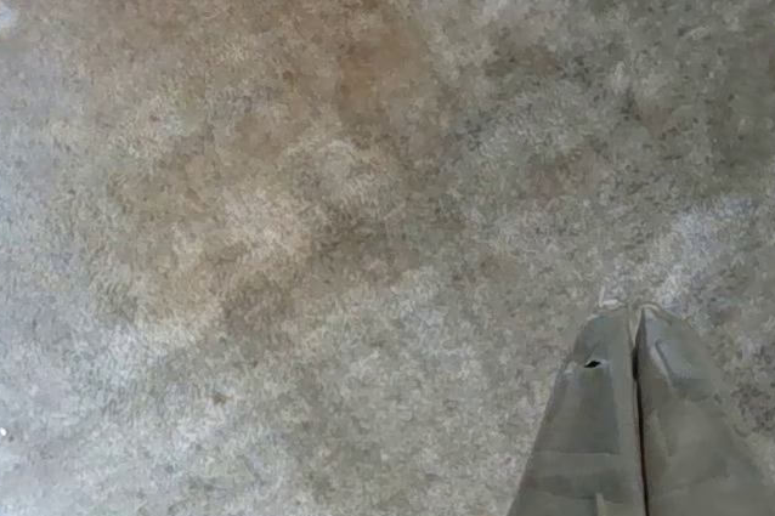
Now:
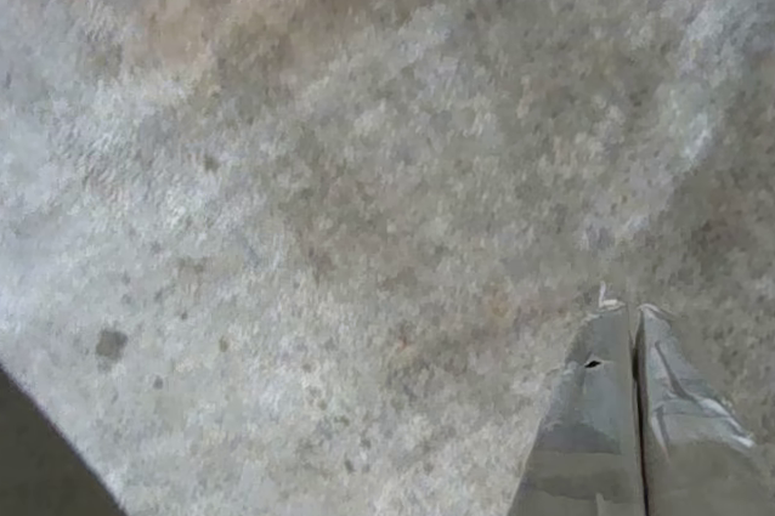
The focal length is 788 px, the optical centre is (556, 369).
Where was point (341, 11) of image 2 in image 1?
[338, 271]
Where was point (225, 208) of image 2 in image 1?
[232, 436]
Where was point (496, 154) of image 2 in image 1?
[480, 396]
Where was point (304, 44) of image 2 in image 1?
[304, 298]
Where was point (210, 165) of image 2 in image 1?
[218, 400]
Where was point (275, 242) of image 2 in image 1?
[277, 466]
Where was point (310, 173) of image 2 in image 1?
[310, 408]
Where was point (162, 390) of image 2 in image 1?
out of view
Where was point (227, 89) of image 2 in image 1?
[233, 335]
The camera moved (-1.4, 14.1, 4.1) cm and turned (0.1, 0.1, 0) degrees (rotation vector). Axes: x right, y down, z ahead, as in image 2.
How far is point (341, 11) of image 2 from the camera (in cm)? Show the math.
In image 1: (338, 271)
Lens distortion: small
Without the rotation = (338, 271) rotated by (-0.1, -0.1, 0) degrees = (337, 272)
Shift in y = 272 − 11 = 261 px
Pixels from centre = 272 − 369 = -97 px
Depth = (focal length × move down − pixels from centre × move ahead) / shift = (788 × 14.1 − (-97) × 4.1) / 261 = (11110.8 − (-397.7)) / 261 = 11508.5 / 261 = 44.1 cm
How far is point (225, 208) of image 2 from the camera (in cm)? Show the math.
In image 1: (232, 436)
Lens distortion: small
Without the rotation = (232, 436) rotated by (-0.1, -0.1, 0) degrees = (230, 437)
Shift in y = 437 − 208 = 229 px
Pixels from centre = 437 − 369 = 68 px
Depth = (focal length × move down − pixels from centre × move ahead) / shift = (788 × 14.1 − 68 × 4.1) / 229 = (11110.8 − 278.8) / 229 = 10832 / 229 = 47.3 cm
